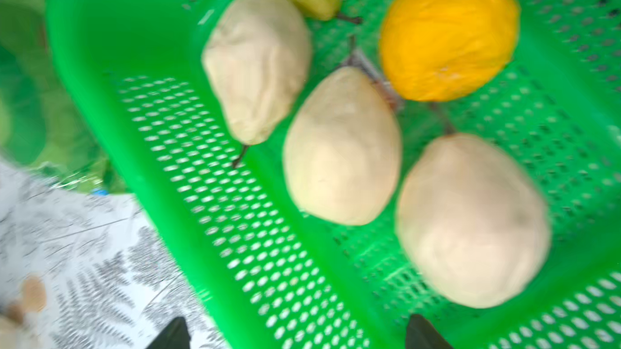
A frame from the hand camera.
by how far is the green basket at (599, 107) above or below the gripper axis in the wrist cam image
It's 33 mm up.
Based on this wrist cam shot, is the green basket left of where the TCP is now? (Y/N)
N.
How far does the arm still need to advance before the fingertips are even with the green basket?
Around 114 mm to go.
